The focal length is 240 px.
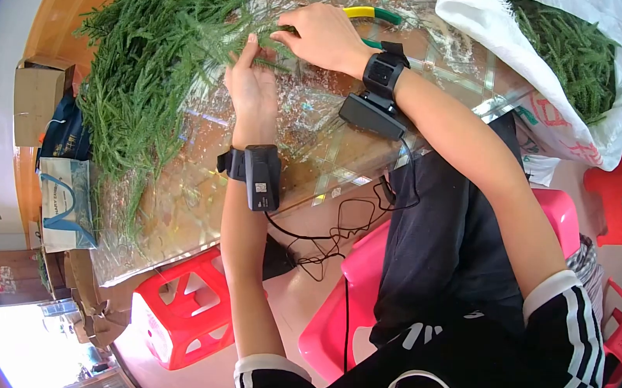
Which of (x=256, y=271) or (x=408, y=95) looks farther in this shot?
(x=256, y=271)

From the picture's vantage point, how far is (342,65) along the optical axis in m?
0.21

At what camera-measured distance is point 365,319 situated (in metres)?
0.48

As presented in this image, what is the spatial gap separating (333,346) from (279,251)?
0.52 m

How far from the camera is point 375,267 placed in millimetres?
488

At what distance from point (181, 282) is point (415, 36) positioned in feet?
4.02

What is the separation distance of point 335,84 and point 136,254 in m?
0.57

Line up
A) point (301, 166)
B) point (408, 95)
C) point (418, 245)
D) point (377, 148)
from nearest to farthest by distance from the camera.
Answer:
point (408, 95) < point (377, 148) < point (301, 166) < point (418, 245)

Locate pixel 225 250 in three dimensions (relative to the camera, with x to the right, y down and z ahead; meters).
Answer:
(-0.108, 0.073, 0.283)

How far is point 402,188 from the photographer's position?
406 millimetres

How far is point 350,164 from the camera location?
28.0 centimetres

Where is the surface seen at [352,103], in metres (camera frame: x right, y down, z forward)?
(0.044, -0.096, 0.239)

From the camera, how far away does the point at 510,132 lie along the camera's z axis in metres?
0.26

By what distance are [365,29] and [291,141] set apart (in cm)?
18.8

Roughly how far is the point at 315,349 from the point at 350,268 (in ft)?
0.69

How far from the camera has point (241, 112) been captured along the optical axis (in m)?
0.25

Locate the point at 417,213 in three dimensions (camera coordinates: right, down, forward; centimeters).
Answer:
(16.3, 3.2, 34.2)

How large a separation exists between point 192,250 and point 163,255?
0.10m

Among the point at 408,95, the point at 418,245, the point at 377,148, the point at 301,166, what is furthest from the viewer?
the point at 418,245

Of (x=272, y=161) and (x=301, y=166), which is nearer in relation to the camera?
(x=272, y=161)

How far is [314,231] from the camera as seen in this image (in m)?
0.83

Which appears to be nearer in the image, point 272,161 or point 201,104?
point 272,161

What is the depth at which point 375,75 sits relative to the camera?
19.9cm
